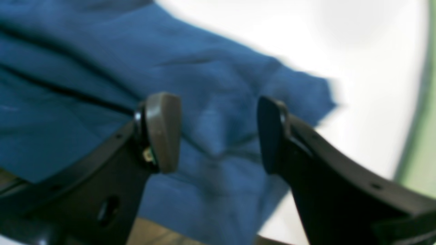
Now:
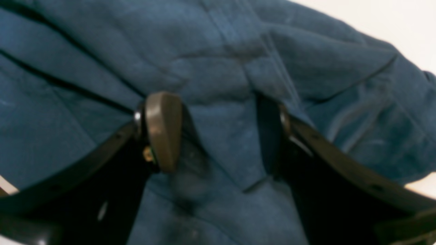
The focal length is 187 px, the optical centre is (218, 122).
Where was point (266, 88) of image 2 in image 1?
[202, 73]
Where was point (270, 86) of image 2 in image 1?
[204, 72]
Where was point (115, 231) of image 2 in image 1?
on the gripper
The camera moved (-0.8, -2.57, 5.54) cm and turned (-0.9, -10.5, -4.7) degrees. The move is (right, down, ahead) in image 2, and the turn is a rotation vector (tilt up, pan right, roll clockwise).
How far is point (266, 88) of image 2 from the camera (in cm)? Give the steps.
Match in image 1: (202, 73)
Lens distortion: small
Without the rotation = (202, 73) rotated by (0.9, 10.5, 4.7) degrees = (241, 70)
Shift in x = 241 - 266 = -25 px
Pixels from centre = 241 - 218 = 23 px
Depth = (focal length × move right - pixels from centre × move ahead) / shift = (187 × (-0.8) - 23 × 5.54) / (-25) = (-149.6 - 127.42) / (-25) = -277.02 / (-25) = 11.1 cm
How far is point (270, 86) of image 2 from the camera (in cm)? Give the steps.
Match in image 1: (204, 72)
Lens distortion: small
Without the rotation = (204, 72) rotated by (0.9, 10.5, 4.7) degrees = (243, 69)
Shift in x = 243 - 270 = -27 px
Pixels from centre = 243 - 218 = 25 px
Depth = (focal length × move right - pixels from centre × move ahead) / shift = (187 × (-0.8) - 25 × 5.54) / (-27) = (-149.6 - 138.5) / (-27) = -288.1 / (-27) = 10.7 cm
